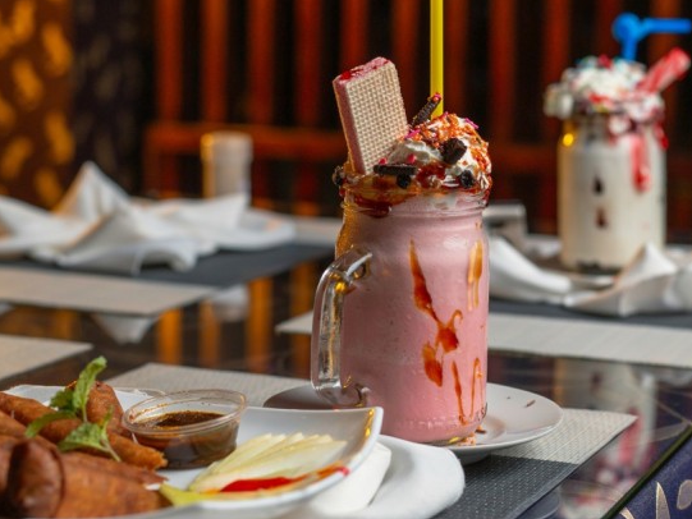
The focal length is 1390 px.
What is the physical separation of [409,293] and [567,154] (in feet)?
2.50

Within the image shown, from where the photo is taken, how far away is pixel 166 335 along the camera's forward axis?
141 centimetres

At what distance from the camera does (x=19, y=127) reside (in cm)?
366

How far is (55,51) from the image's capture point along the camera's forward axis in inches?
141

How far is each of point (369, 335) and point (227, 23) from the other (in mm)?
2645

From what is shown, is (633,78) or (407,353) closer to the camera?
(407,353)

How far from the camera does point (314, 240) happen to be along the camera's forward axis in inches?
79.5

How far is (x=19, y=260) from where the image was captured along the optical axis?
1.83 metres

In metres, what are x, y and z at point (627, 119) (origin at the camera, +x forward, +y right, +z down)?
(1.62, 0.33, -0.16)

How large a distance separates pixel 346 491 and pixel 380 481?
48 mm

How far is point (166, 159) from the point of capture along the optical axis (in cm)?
358

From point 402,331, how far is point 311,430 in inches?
4.5

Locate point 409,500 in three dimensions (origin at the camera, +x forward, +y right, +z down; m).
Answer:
(0.81, 0.04, 0.14)

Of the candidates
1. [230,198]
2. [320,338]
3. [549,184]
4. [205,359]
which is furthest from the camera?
[549,184]

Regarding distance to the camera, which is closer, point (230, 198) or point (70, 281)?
point (70, 281)

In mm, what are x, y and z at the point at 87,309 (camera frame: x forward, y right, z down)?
(1530, -281, 55)

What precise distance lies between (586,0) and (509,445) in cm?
367

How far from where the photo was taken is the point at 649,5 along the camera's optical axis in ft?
14.3

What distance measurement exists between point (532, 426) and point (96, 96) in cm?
286

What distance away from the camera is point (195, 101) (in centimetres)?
379

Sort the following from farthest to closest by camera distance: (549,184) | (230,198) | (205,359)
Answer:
(549,184)
(230,198)
(205,359)

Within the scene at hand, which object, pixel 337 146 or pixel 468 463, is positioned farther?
pixel 337 146

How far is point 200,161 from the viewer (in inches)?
144
